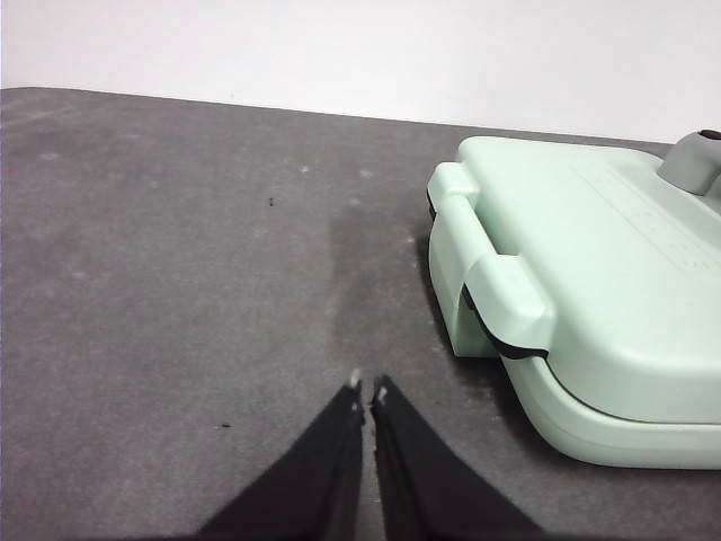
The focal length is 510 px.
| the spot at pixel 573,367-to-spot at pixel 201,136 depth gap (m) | 0.350 |
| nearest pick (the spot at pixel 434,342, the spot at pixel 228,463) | spot at pixel 228,463 |
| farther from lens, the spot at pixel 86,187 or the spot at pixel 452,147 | spot at pixel 452,147 |
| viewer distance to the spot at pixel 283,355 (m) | 0.295 |
